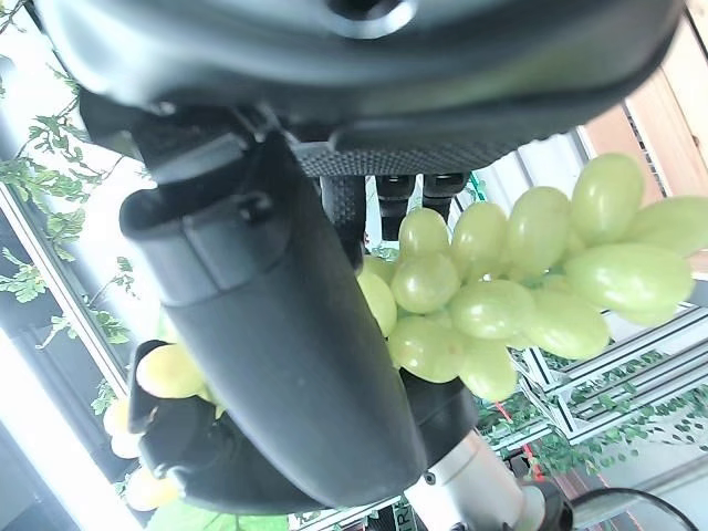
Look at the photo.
[request] Can you tell me which is farther away, the spot at pixel x=611, y=146 or the spot at pixel x=443, y=163? Tell me briefly.
[reply] Farther: the spot at pixel x=611, y=146
[request] distance camera the spot at pixel x=631, y=145
Tell me briefly.
[reply] 45.3 cm, roughly.
[request] What's the depth to the spot at pixel x=676, y=300? Tell me briefly.
[reply] Its depth is about 11.9 cm.
[request] Find the depth of the spot at pixel x=641, y=365. Tell me briefly.
[reply] It's 91.8 cm away.
[request] the depth at the spot at pixel x=155, y=464? Tell me briefly.
[reply] Maybe 13.8 cm.
